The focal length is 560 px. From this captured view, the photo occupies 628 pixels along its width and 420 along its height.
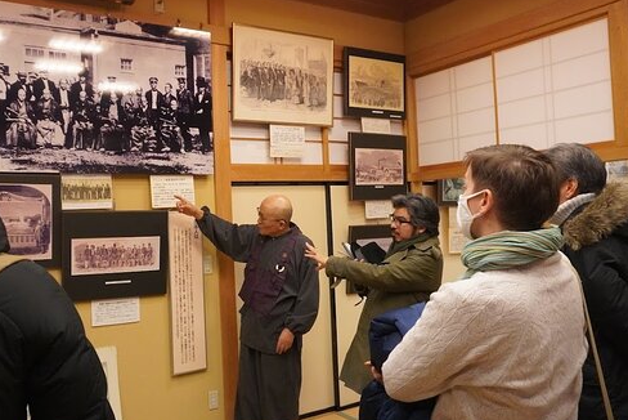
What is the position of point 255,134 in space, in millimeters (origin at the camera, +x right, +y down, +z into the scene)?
(-384, -490, 3607)

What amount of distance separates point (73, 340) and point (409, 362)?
64 cm

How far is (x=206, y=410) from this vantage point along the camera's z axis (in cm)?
328

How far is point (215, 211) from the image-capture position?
11.1 feet

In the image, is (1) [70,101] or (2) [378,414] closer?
(2) [378,414]

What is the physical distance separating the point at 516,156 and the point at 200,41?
8.39 feet

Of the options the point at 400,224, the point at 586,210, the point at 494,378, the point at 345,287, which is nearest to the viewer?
the point at 494,378

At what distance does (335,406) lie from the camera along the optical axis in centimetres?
385

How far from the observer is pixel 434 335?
3.58ft

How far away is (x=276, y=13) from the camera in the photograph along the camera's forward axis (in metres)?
3.68

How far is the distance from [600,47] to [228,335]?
2711 millimetres

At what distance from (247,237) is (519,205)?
88.1 inches

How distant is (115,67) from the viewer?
9.96 feet

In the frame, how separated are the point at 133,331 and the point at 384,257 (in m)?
1.46

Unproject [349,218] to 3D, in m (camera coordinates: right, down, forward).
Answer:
(0.25, 0.06, 4.02)

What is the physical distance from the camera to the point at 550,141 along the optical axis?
3.47 m

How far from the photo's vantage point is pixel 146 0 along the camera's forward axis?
319cm

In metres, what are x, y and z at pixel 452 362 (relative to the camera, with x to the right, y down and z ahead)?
(0.27, 0.29, 1.09)

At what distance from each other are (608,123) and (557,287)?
239 cm

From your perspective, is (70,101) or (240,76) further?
(240,76)

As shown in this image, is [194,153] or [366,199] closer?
[194,153]

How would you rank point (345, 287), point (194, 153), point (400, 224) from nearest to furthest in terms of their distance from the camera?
point (400, 224), point (194, 153), point (345, 287)

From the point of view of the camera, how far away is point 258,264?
3.23 metres
